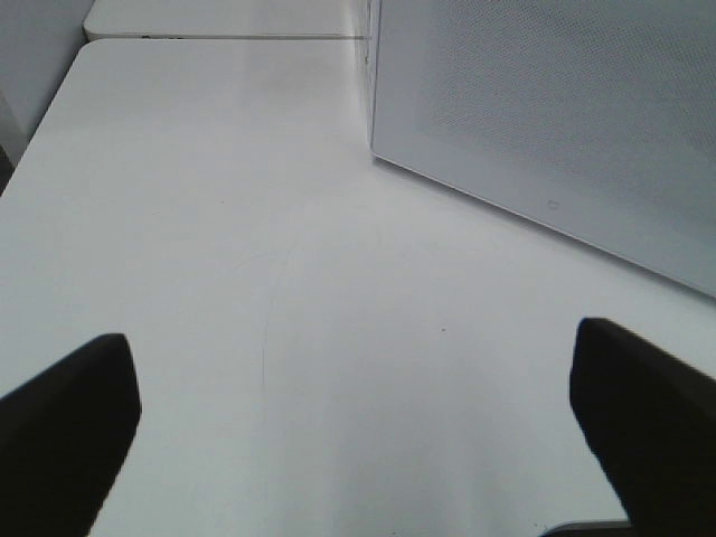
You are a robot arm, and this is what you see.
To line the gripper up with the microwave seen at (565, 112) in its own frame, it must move two centimetres up.
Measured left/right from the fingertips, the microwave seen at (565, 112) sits fifteen centimetres to the right.
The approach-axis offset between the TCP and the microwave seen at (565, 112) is twenty-nine centimetres.
